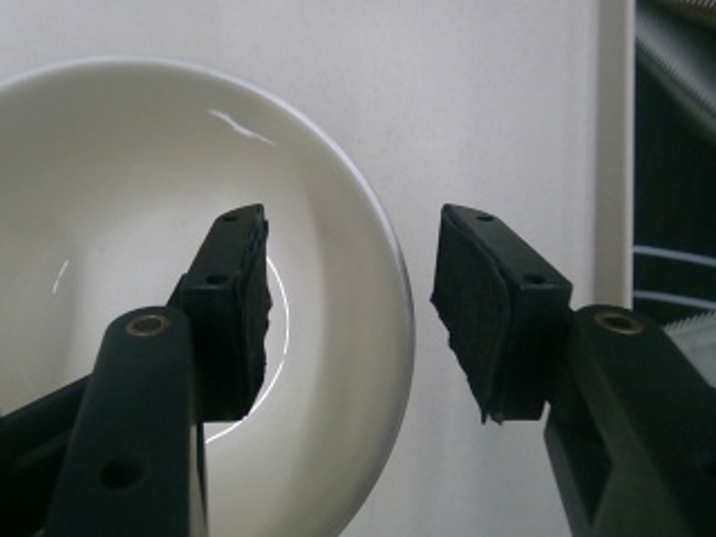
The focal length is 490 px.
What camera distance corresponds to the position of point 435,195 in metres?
0.180

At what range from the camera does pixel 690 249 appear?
0.197m

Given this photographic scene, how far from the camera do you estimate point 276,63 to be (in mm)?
175

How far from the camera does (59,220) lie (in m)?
0.141

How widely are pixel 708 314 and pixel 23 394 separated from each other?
0.245m

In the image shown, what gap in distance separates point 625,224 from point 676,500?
0.151 m

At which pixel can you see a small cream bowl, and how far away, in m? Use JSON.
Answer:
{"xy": [14, 224], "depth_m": 0.131}

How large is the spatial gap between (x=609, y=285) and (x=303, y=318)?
113 millimetres

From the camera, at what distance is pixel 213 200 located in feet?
0.499

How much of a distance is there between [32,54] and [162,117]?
0.081m

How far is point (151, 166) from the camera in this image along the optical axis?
139mm

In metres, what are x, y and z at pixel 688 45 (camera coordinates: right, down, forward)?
(0.133, -0.090, 0.207)

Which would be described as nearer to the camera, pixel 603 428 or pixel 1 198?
pixel 603 428

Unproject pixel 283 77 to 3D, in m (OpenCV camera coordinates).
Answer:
(-0.028, -0.070, 0.175)

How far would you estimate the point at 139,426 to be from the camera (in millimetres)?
55

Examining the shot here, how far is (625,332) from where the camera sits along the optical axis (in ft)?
0.254

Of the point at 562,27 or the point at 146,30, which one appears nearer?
the point at 146,30

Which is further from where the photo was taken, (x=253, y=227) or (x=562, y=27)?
(x=562, y=27)
